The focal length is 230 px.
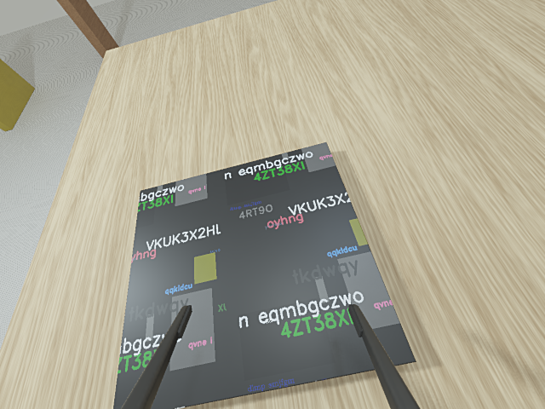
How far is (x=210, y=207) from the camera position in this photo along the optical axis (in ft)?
0.896

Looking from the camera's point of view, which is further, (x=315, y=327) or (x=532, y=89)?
(x=532, y=89)

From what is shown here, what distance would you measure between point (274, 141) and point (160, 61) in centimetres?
36.0

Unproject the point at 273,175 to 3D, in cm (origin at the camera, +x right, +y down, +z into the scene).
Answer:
(0.2, -3.5, 27.9)

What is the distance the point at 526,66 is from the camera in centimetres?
31.8

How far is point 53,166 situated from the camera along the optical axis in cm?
184.0

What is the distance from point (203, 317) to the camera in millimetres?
217

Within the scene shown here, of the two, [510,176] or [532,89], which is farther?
[532,89]

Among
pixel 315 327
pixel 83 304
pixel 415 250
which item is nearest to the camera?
pixel 315 327

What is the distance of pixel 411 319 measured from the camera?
20.6cm

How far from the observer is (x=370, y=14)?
1.450 feet

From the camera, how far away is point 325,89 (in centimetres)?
36.5

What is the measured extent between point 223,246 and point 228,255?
0.45 inches

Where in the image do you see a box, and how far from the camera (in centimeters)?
[253, 282], 22.4 centimeters

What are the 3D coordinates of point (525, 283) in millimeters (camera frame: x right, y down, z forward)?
(221, 69, 204)

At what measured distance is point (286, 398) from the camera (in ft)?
0.640

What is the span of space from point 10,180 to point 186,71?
7.748ft

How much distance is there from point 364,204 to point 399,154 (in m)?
0.083
